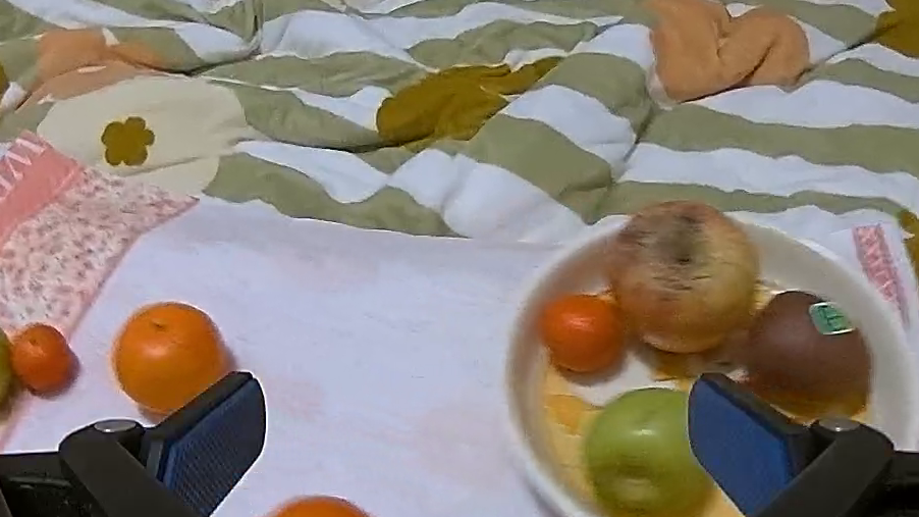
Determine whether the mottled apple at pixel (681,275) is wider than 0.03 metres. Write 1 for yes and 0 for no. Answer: 1
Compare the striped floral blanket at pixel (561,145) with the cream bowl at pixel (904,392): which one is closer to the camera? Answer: cream bowl
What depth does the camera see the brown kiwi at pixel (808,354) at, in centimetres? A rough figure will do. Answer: 32
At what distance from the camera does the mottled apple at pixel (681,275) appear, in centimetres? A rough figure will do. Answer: 33
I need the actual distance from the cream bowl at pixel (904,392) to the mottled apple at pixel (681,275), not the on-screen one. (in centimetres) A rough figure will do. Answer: 12
